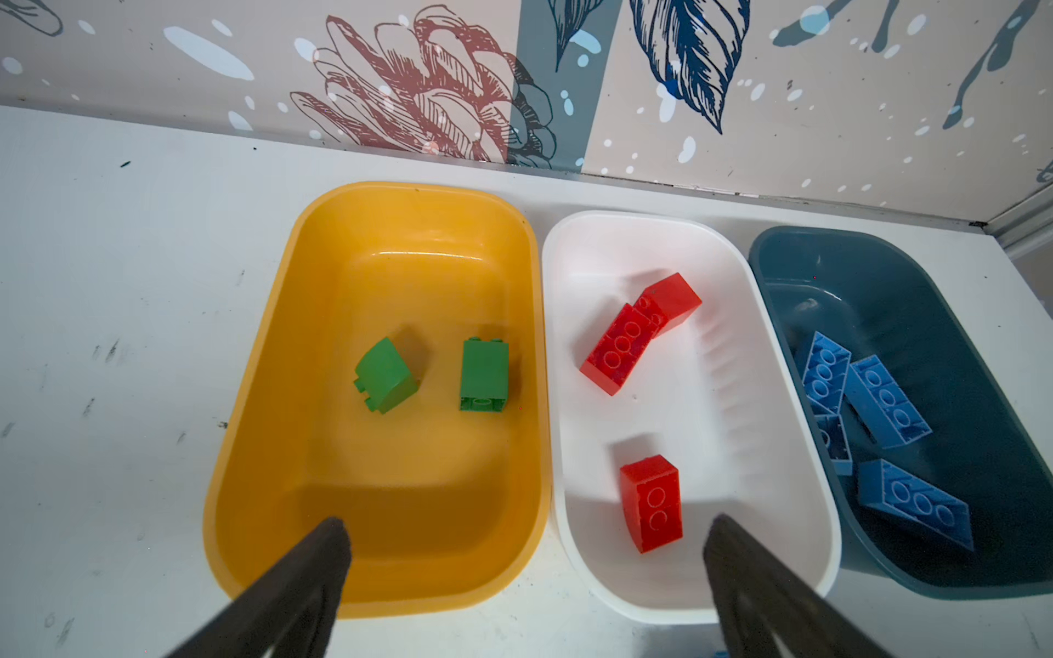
**Is the white tub at x=703, y=407 to the right of the mustard yellow plastic tub at x=411, y=264 or to the left of it, in the image?
A: right
B: left**
A: right

**Is the width of the mustard yellow plastic tub at x=411, y=264 small enough for fingers that open to 4 inches?
A: Yes
B: No**
B: No

**vertically in the picture, does the mustard yellow plastic tub at x=411, y=264 go down or up to reach the white tub at x=703, y=407?
A: up
B: down**
B: down

